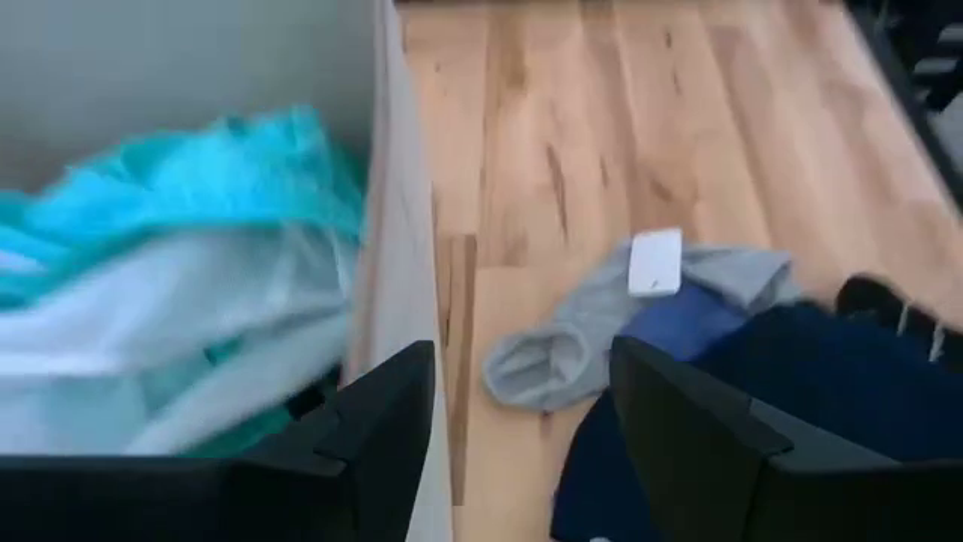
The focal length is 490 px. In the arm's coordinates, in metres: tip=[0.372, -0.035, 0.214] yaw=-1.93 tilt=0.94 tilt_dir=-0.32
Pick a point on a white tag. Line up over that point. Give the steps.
White tag: at (655, 264)
Going straight down, the gripper lands at: (526, 510)
Offset right in the image ≈ 0.097 m
Offset up in the image ≈ 0.149 m
Image right, in the arm's axes = (cos(yaw), sin(yaw)) = (cos(-1.93), sin(-1.93)) = (-0.352, -0.936)
Image up, in the arm's axes = (-sin(yaw), cos(yaw)) = (0.936, -0.352)
Move = offset right × image right + offset up × image up = 0.097 × (-0.352, -0.936) + 0.149 × (0.936, -0.352) = (0.105, -0.143) m
New position = tip + move = (0.372, -0.035) + (0.105, -0.143) = (0.477, -0.178) m
Length of the move = √(0.105² + (-0.143)²) = 0.177 m
Lined up before the move (within 0.02 m)? 0.177 ≥ 0.02, so no
